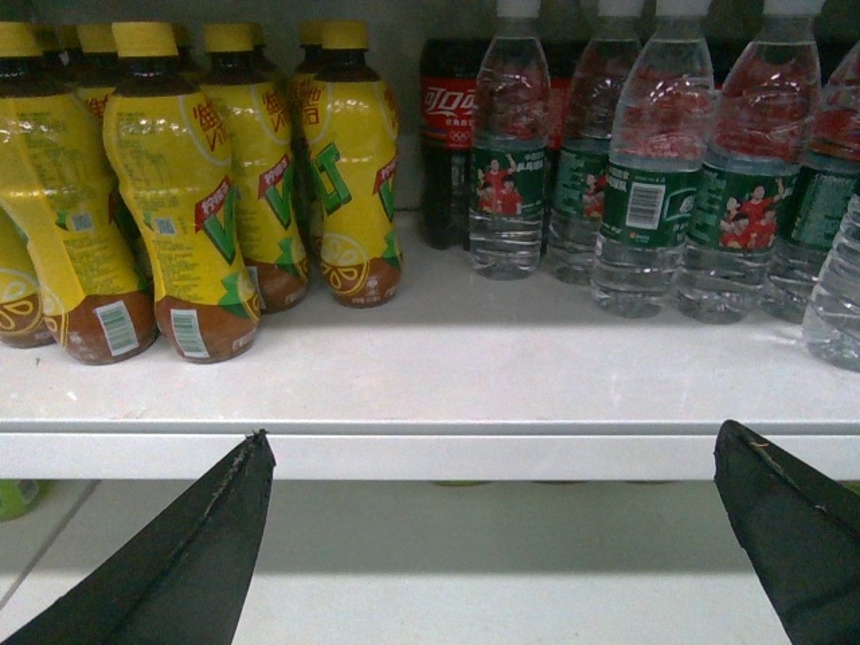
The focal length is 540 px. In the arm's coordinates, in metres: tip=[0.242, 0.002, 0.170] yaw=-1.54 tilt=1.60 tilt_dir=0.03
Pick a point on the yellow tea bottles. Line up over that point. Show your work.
Yellow tea bottles: pixel (188, 188)
Going straight down, the gripper lands: below the image
Gap right in the image ≈ -0.153 m
Gap up in the image ≈ 0.235 m
Image right, in the arm's axes = (cos(yaw), sin(yaw)) = (cos(-1.54), sin(-1.54)) = (0.031, -1.000)
Image up, in the arm's axes = (-sin(yaw), cos(yaw)) = (1.000, 0.031)
Move = gap right × image right + gap up × image up = -0.153 × (0.031, -1.000) + 0.235 × (1.000, 0.031) = (0.230, 0.160) m
New position = tip + move = (0.242, 0.002) + (0.230, 0.160) = (0.472, 0.162) m
Length of the move = √(0.230² + 0.160²) = 0.280 m
Lined up to begin with (within 0.02 m)? 0.280 ≥ 0.02, so no
